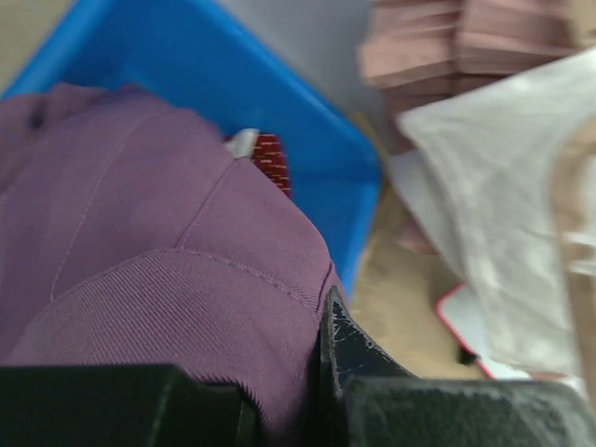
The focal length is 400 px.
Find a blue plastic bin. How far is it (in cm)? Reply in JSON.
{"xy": [170, 46], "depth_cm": 38.8}
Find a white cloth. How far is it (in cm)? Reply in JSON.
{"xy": [489, 135], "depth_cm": 30.6}
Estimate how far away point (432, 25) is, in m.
0.31
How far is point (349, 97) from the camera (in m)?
0.58
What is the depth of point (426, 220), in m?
0.40
